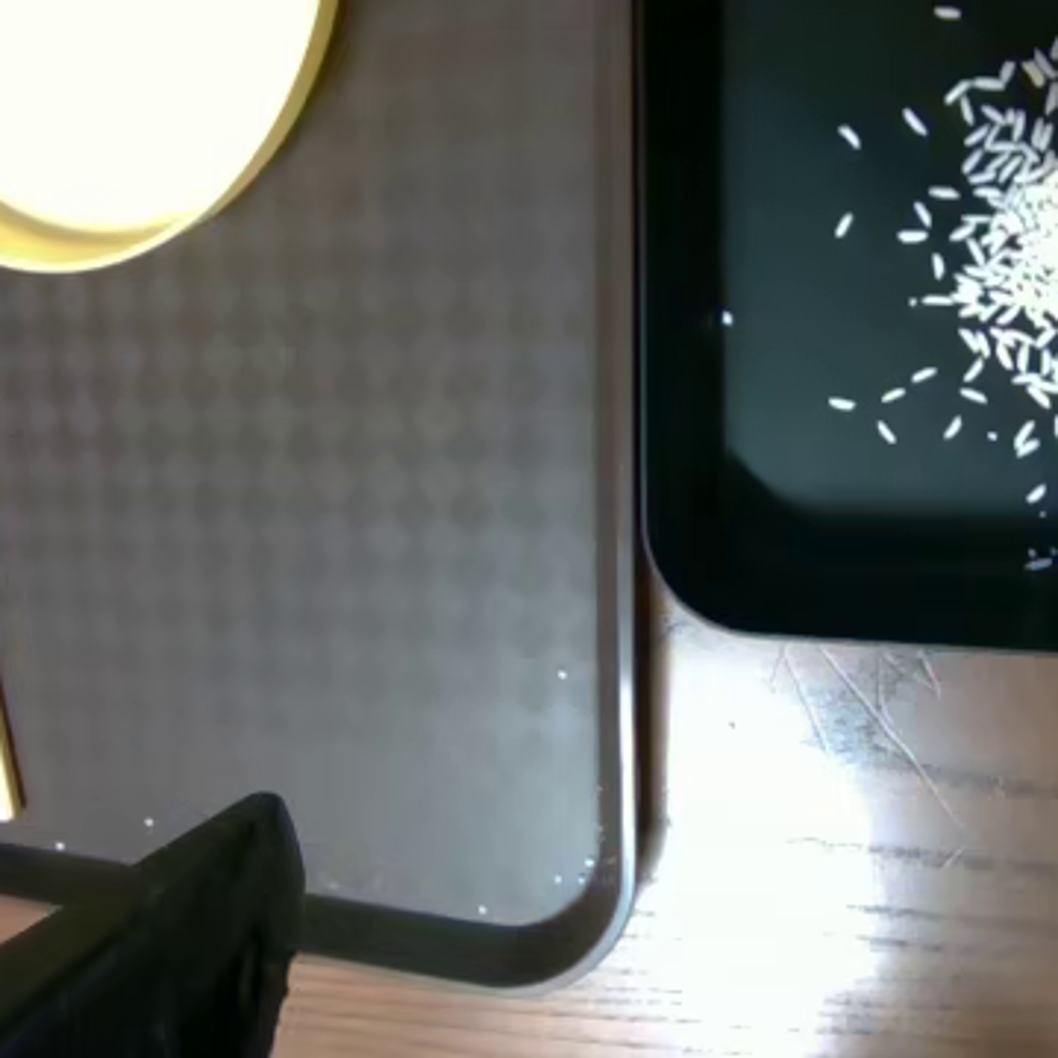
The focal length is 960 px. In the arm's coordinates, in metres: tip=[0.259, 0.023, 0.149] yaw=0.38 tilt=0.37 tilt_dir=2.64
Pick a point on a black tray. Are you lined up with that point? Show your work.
Black tray: at (830, 533)
Going straight down, the gripper lands at: (821, 577)
Error right in the picture: about 0.001 m
Error up in the picture: about 0.010 m
Picture right, in the arm's axes = (cos(yaw), sin(yaw)) = (cos(0.38), sin(0.38)) = (0.929, 0.371)
Picture up, in the arm's axes = (-sin(yaw), cos(yaw)) = (-0.371, 0.929)
Move = error right * picture right + error up * picture up = 0.001 * (0.929, 0.371) + 0.010 * (-0.371, 0.929) = (-0.003, 0.010) m
Target = tip + move = (0.259, 0.023) + (-0.003, 0.010) = (0.256, 0.033) m
Distance to move = sqrt((-0.003)^2 + 0.010^2) = 0.010 m
Lined up (within 0.02 m)? 0.010 < 0.02, so yes
